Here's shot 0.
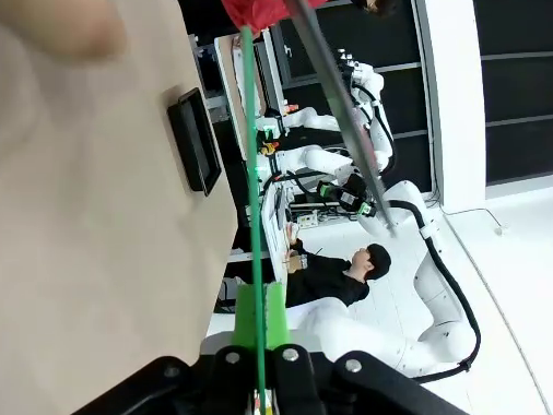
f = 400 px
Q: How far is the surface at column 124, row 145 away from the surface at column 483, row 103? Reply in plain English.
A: Somewhere around 484 centimetres.
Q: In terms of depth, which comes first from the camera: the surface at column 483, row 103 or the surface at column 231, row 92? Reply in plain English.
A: The nearer one is the surface at column 231, row 92.
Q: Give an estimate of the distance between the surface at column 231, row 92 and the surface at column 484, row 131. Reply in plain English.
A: roughly 392 centimetres
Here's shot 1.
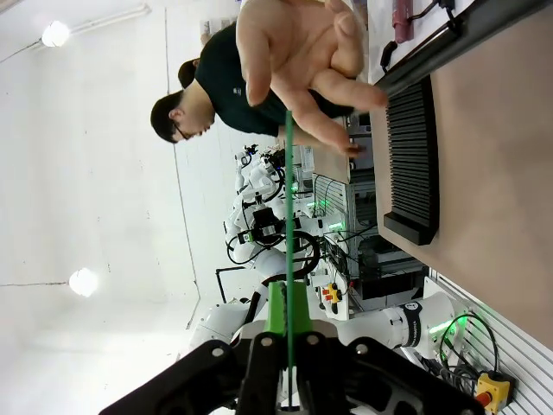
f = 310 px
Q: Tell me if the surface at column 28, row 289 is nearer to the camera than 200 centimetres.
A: No
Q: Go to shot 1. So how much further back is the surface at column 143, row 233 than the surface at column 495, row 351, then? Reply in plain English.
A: Estimated 447 centimetres.
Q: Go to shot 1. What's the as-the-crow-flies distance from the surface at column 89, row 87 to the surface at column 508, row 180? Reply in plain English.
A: The distance is about 570 centimetres.
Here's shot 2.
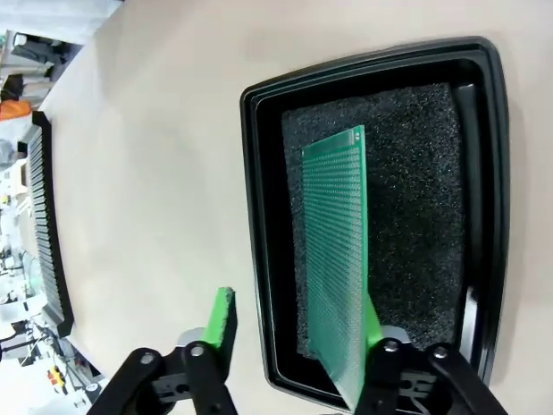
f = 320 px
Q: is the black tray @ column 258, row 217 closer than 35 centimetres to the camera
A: Yes
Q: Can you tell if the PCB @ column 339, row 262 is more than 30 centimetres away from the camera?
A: No
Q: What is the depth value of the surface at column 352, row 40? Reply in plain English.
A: Roughly 16 centimetres.
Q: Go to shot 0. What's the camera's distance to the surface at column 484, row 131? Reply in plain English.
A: 445 centimetres, roughly.
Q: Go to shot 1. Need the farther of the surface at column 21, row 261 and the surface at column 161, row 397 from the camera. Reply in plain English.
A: The more distant is the surface at column 21, row 261.
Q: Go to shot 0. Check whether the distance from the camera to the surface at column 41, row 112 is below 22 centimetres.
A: No
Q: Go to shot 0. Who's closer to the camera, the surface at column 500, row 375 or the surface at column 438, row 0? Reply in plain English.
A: The surface at column 500, row 375 is closest.
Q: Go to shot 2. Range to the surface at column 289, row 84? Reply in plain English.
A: That's 16 centimetres.
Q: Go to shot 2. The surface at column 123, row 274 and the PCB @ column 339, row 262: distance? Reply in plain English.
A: It comes to 33 centimetres.
